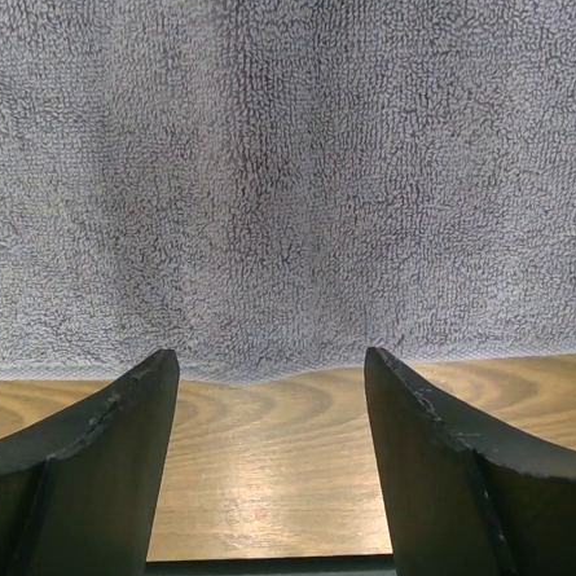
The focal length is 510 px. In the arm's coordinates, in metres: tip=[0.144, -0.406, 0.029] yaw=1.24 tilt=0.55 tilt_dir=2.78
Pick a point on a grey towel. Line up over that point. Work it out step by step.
Grey towel: at (265, 181)
Spot straight below the gripper: (262, 339)
Gap right in the image: about 0.001 m
Gap up in the image: about 0.049 m
Image right, in the arm's axes = (cos(yaw), sin(yaw)) = (cos(1.24), sin(1.24)) = (0.325, 0.946)
Image up, in the arm's axes = (-sin(yaw), cos(yaw)) = (-0.946, 0.325)
Move = gap right * image right + gap up * image up = 0.001 * (0.325, 0.946) + 0.049 * (-0.946, 0.325) = (-0.046, 0.017) m
Target = tip + move = (0.144, -0.406) + (-0.046, 0.017) = (0.098, -0.389) m
Distance to move = sqrt((-0.046)^2 + 0.017^2) = 0.049 m
Lined up before moving (within 0.02 m)? 0.049 >= 0.02, so no
